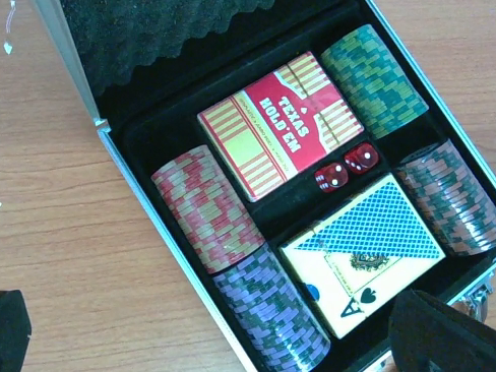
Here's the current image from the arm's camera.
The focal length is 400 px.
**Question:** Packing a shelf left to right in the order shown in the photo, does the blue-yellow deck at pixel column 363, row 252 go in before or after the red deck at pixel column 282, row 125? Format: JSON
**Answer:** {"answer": "after"}

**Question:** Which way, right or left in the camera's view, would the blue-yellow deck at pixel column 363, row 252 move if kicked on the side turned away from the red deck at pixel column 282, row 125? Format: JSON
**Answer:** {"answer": "left"}

